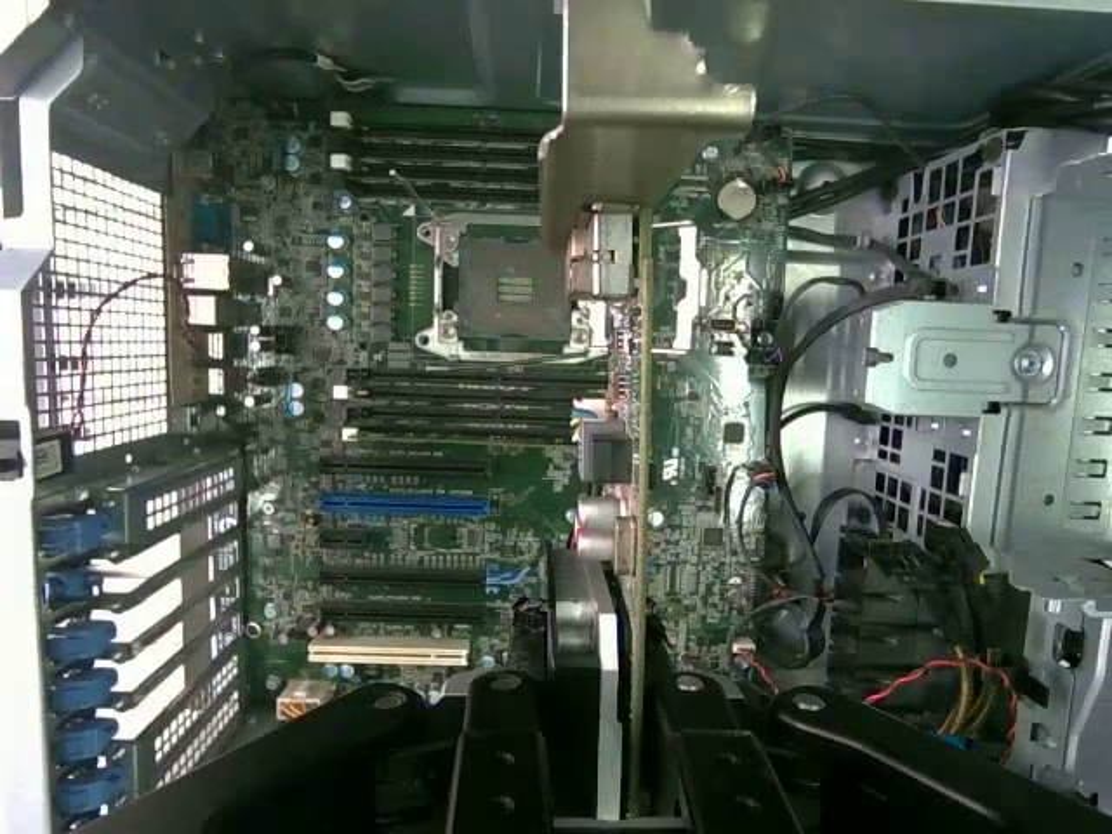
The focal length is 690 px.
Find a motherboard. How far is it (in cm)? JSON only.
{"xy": [414, 377], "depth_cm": 35.9}
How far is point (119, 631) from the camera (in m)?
0.26
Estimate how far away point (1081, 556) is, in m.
0.29
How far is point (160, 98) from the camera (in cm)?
26.5
